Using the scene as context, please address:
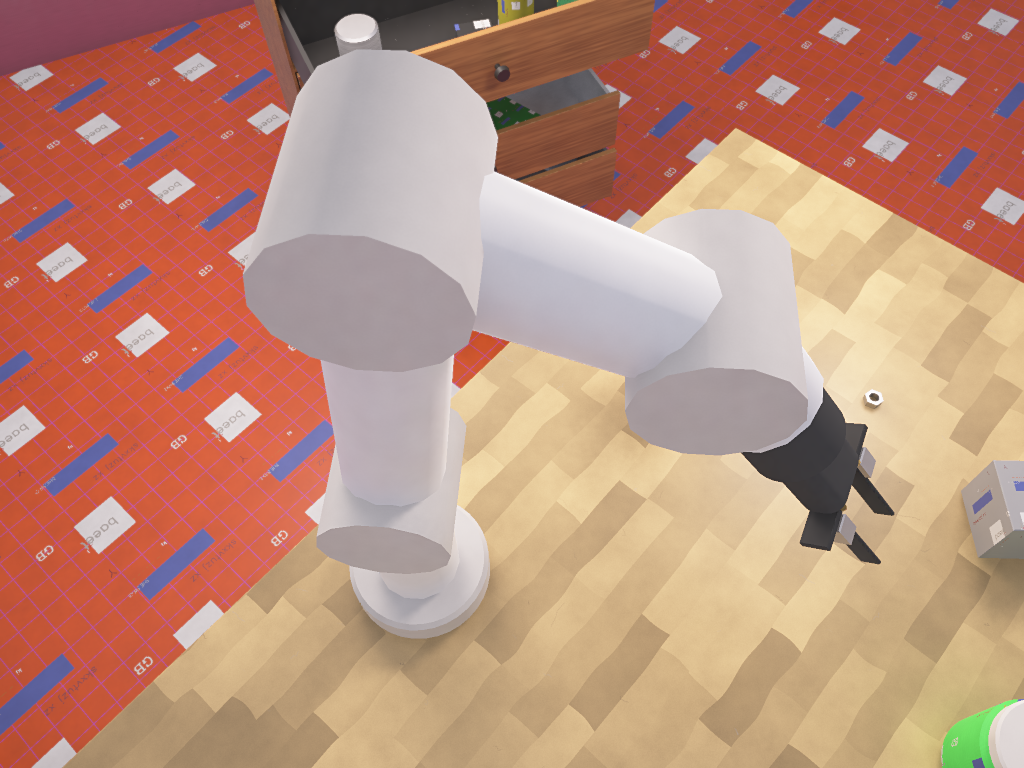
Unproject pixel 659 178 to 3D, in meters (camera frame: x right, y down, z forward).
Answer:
(0.383, -0.534, 2.224)

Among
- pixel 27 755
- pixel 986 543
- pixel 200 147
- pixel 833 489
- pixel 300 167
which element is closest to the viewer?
pixel 300 167

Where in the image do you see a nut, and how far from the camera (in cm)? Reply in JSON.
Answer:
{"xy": [871, 402], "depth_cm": 86.0}

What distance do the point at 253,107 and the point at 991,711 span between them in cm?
229.6

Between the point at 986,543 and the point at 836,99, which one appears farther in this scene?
the point at 836,99

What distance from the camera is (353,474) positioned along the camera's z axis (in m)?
0.537

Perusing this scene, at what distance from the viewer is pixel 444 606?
0.734 metres

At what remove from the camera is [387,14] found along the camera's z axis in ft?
5.328

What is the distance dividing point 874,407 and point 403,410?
0.588 metres

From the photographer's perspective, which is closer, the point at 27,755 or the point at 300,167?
the point at 300,167

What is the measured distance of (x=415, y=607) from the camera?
2.408ft

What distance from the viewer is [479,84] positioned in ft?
4.832

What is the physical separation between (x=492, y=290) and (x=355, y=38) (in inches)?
48.08

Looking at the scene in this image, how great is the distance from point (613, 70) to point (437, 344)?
7.484 ft

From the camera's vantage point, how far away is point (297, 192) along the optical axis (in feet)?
1.071

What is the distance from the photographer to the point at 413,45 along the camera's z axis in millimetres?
1594

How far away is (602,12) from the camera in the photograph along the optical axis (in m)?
1.463

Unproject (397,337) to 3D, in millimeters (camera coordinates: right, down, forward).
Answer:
(-48, -20, 362)
